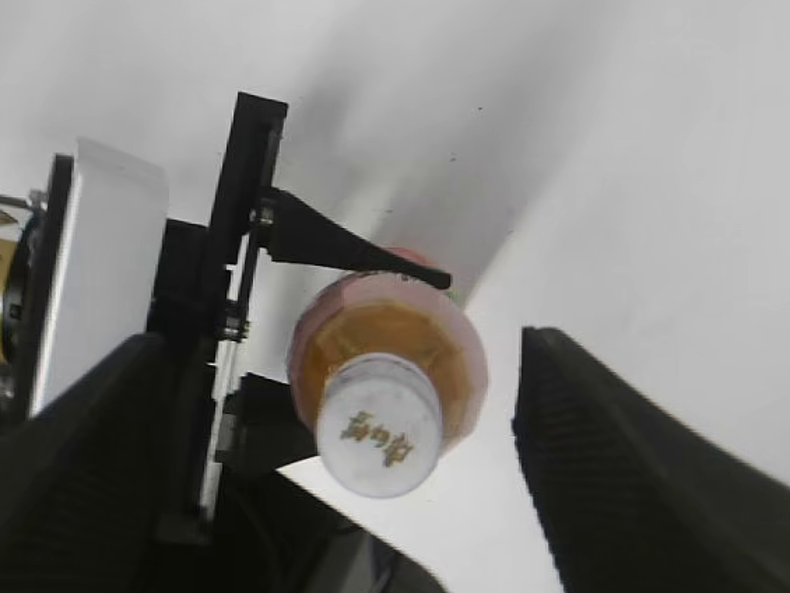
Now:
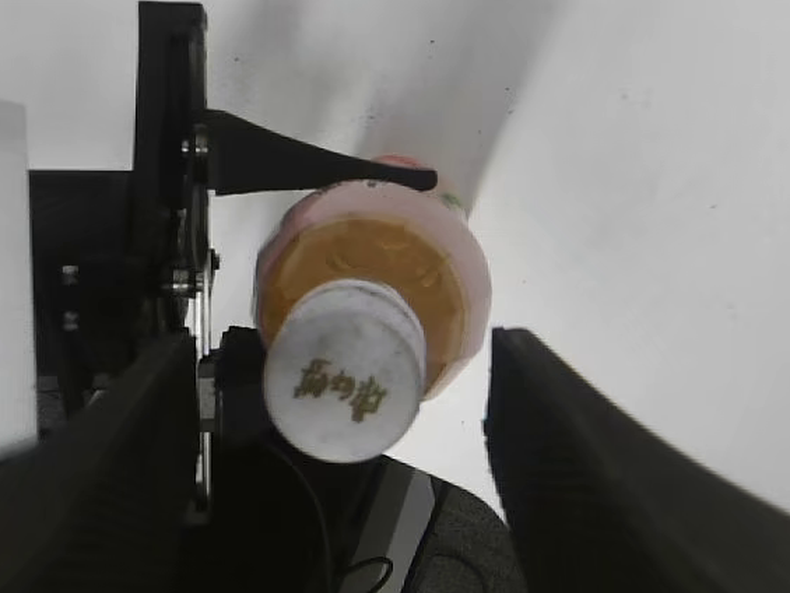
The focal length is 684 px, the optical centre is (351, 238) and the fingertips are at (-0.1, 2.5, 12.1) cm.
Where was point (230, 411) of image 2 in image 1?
[248, 448]
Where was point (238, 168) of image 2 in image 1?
[292, 242]
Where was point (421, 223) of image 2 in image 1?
[441, 317]
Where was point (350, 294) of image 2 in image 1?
[392, 366]
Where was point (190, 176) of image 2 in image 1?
[253, 241]
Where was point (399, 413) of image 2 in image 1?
[420, 466]
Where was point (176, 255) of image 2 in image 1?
[229, 304]
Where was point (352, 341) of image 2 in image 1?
[392, 402]
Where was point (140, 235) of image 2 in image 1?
[205, 282]
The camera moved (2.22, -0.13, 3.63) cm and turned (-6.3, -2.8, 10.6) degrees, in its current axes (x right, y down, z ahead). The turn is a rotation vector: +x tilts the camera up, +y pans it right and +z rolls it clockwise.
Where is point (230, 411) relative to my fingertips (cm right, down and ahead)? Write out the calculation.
In image 1: (248, 448)
Lens distortion: small
Corrected for the turn = (248, 448) rotated by (6.3, 2.8, -10.6) degrees = (316, 379)
Parallax in x = 316 - 230 = 86 px
Pixels from centre = 316 - 351 = -35 px
Depth = (focal length · move right - pixels from centre · move ahead) / parallax = (684 · 2.22 - (-35) · 3.63) / 86 = (1518.48 - (-127.05)) / 86 = 1645.53 / 86 = 19.1 cm
Right of the camera = (x - centre x) · depth / focal length = (230 - 351) · 19.1 / 684 = -3.4 cm
Down from the camera = (y - centre y) · depth / focal length = (411 - 238) · 19.1 / 684 = 4.8 cm
From the fingertips = (right, down, depth) - fingertips = (-3.4, 4.8, 19.1) - (-0.1, 2.5, 12.1) = (-3.3, 2.3, 7.0) cm
Would the fingertips close on that exact spot? no
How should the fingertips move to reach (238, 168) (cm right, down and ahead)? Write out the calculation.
In image 1: (292, 242)
Lens distortion: small
Corrected for the turn = (292, 242) rotated by (6.3, 2.8, -10.6) degrees = (320, 175)
Parallax in x = 320 - 238 = 82 px
Pixels from centre = 320 - 351 = -31 px
Depth = (focal length · move right - pixels from centre · move ahead) / parallax = (684 · 2.22 - (-31) · 3.63) / 82 = (1518.48 - (-112.53)) / 82 = 1631.01 / 82 = 19.9 cm
Right of the camera = (x - centre x) · depth / focal length = (238 - 351) · 19.9 / 684 = -3.3 cm
Down from the camera = (y - centre y) · depth / focal length = (168 - 238) · 19.9 / 684 = -2.0 cm
From the fingertips = (right, down, depth) - fingertips = (-3.3, -2.0, 19.9) - (-0.1, 2.5, 12.1) = (-3.2, -4.5, 7.8) cm
Would the fingertips close on that exact spot? no
